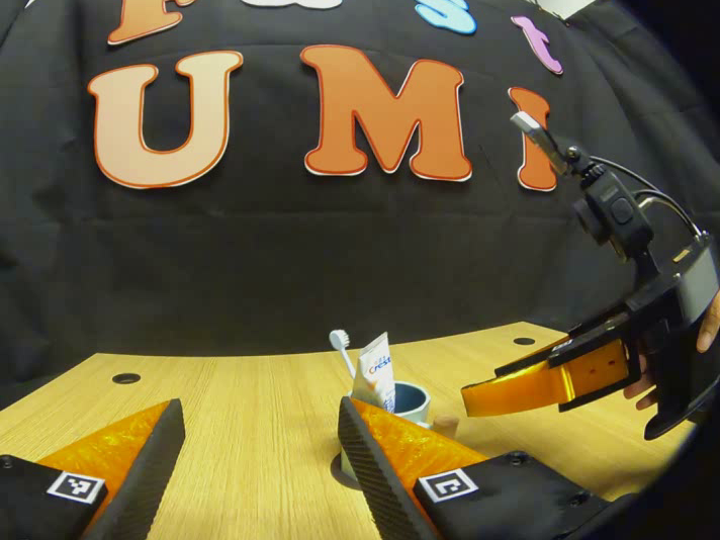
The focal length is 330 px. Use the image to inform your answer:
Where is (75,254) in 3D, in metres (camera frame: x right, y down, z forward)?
(-0.551, -0.035, 0.454)

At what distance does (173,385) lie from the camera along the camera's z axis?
45.6cm

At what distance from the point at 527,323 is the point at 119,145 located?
1.124 m

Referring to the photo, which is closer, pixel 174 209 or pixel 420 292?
pixel 174 209

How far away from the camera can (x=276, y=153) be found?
0.549 meters

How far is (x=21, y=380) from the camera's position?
0.342 metres

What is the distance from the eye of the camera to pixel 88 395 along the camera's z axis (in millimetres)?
355

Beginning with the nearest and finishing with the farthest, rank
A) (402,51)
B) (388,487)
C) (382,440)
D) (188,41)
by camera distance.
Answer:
(388,487), (382,440), (188,41), (402,51)

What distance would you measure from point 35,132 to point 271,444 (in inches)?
30.06

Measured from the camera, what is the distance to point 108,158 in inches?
17.37

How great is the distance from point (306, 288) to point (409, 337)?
27.8 cm

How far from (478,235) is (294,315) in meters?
0.468

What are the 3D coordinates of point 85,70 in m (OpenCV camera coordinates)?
(-0.532, -0.508, 0.373)

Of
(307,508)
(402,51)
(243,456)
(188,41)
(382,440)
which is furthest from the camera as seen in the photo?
(402,51)

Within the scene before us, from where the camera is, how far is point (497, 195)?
731 millimetres

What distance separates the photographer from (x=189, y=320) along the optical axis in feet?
1.851

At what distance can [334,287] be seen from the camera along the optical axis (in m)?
0.643

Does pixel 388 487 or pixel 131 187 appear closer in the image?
pixel 388 487

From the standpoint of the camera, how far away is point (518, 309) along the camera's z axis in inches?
32.88

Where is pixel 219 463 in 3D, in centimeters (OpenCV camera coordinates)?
(-13.7, 25.5, 28.2)

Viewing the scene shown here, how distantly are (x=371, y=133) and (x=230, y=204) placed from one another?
0.322m

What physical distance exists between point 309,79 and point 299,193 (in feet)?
0.894

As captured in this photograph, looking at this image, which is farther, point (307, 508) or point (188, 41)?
point (188, 41)
